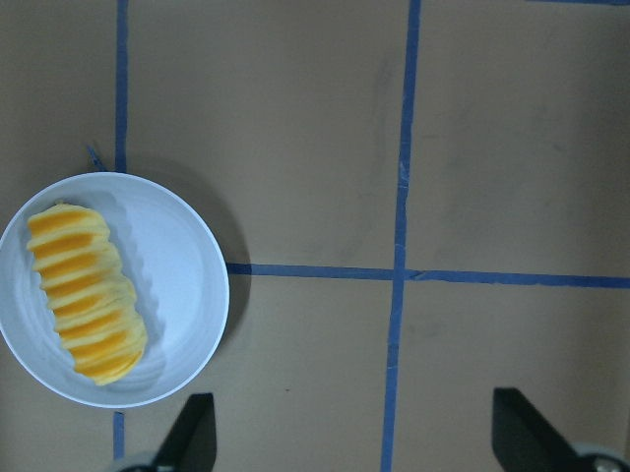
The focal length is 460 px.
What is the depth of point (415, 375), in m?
0.41
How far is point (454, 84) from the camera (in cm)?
38.6
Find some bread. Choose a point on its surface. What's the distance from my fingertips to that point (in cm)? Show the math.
Where the fingertips would meet: at (350, 400), depth ≈ 16.0 cm
Bread: at (88, 292), depth ≈ 36.5 cm
Forward = object depth - fingertip depth = 36.5 - 16.0 = 20.5 cm
Right of the fingertips ≈ -19.4 cm
Down from the fingertips ≈ -1.3 cm
Distance = √(forward² + right² + down²) = √(20.5² + (-19.4)² + (-1.3)²) = 28.3 cm
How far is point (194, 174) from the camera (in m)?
0.40
